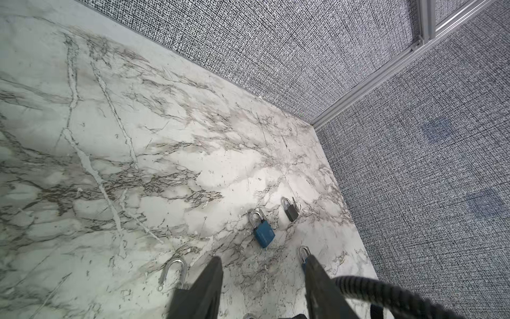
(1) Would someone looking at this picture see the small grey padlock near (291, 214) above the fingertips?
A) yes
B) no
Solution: A
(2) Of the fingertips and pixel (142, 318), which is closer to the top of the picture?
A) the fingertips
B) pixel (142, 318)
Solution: A
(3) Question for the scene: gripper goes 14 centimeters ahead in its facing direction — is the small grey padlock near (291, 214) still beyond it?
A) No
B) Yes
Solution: B
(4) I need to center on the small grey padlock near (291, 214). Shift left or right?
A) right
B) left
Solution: A
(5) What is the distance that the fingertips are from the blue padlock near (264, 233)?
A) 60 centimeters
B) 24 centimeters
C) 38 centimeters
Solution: B
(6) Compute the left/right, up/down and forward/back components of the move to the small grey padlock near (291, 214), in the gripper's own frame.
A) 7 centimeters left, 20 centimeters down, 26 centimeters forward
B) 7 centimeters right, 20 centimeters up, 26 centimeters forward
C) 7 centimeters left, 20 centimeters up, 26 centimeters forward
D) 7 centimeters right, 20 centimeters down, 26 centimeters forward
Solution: D
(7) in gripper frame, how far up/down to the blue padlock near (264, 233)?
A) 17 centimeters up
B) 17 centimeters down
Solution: B
